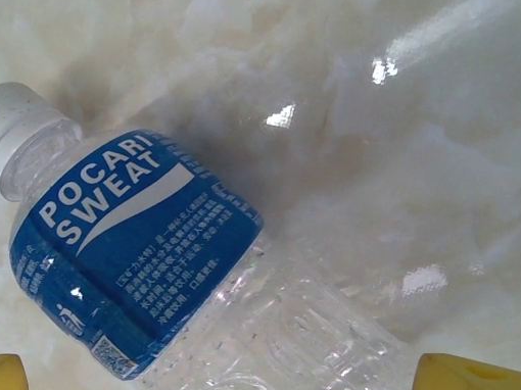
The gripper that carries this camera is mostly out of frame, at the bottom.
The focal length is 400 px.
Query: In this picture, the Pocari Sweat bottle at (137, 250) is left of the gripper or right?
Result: left
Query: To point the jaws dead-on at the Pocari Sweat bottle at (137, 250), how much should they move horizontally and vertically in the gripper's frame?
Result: 2.0 centimetres left and 2.5 centimetres up
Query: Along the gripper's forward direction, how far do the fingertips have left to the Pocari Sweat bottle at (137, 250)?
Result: 1.5 centimetres
